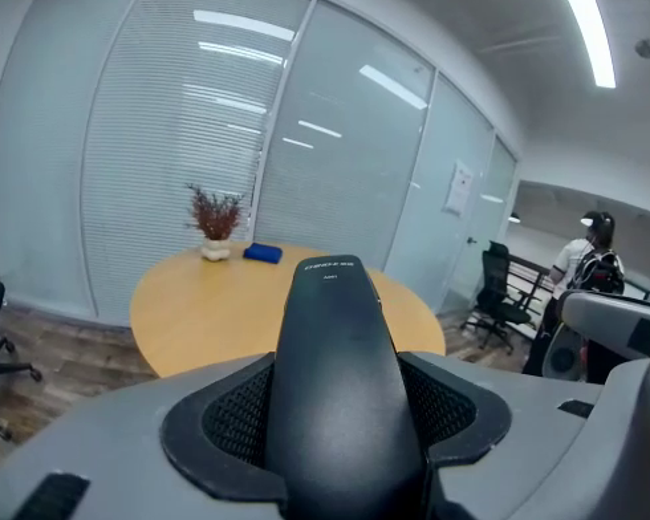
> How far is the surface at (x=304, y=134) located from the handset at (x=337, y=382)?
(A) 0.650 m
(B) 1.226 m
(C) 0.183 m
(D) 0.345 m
B
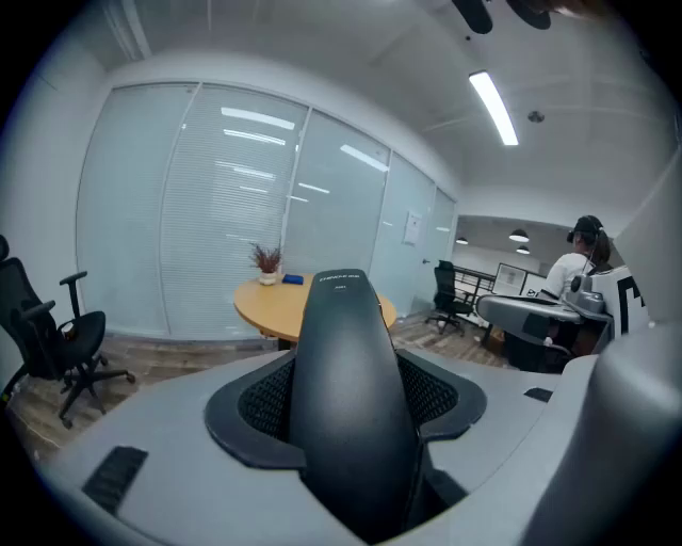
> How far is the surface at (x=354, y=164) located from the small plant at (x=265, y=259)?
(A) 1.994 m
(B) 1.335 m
B
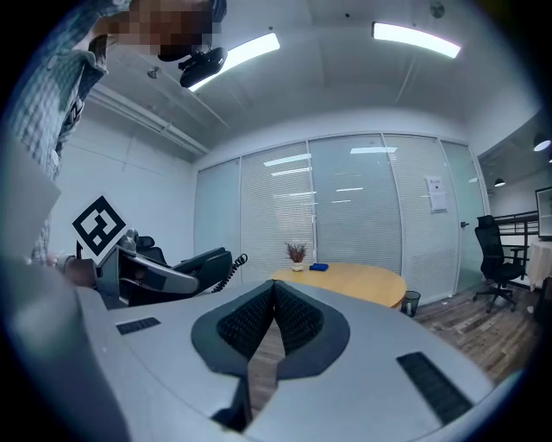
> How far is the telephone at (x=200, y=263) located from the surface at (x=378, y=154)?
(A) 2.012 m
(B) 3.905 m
A
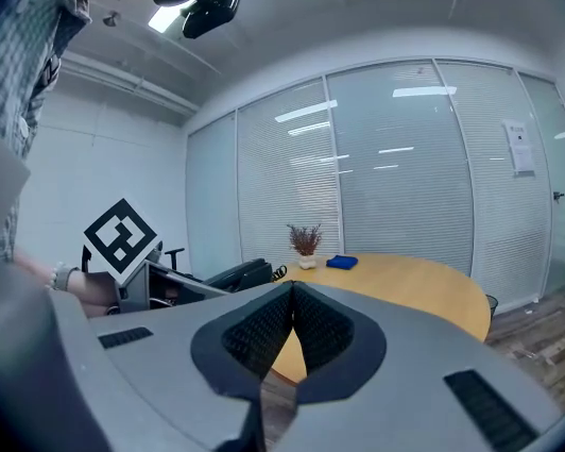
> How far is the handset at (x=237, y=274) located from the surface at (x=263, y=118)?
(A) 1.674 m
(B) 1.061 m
A
